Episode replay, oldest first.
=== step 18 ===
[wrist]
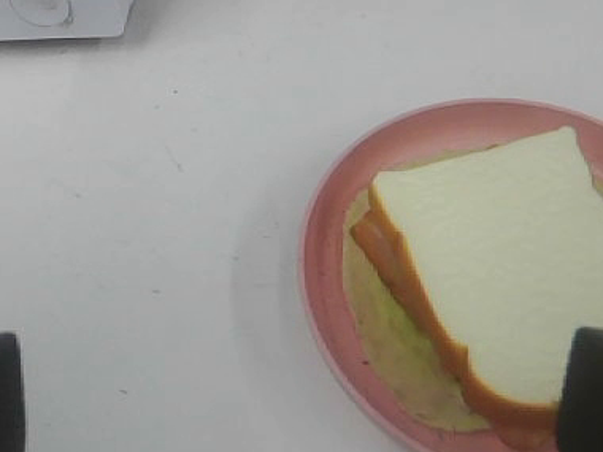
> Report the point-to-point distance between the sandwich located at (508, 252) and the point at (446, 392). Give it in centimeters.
6.8
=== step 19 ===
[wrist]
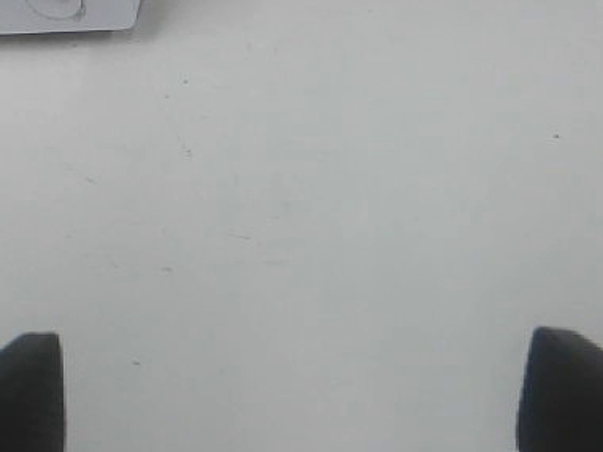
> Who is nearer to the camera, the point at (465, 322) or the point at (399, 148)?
point at (465, 322)
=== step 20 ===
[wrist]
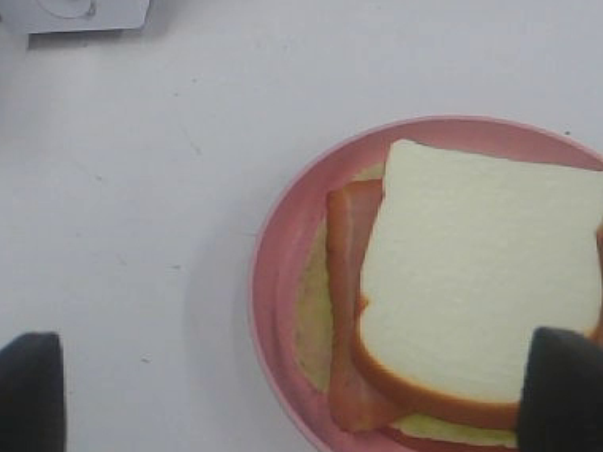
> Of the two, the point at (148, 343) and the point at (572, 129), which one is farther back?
point at (572, 129)
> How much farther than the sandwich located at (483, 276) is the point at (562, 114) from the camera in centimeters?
12.6
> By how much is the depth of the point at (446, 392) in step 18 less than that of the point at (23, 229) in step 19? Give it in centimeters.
8.3
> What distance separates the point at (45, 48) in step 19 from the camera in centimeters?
53.2
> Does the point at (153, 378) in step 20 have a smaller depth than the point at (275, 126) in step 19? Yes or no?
Yes
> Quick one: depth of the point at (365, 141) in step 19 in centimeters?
47.0
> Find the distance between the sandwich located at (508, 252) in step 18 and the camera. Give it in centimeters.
35.9
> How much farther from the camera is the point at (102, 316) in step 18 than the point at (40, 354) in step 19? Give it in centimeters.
30.0
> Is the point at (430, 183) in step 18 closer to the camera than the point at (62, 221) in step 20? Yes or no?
Yes
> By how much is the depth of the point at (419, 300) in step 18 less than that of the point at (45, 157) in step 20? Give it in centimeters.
12.3
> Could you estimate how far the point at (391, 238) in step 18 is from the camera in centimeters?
37.6
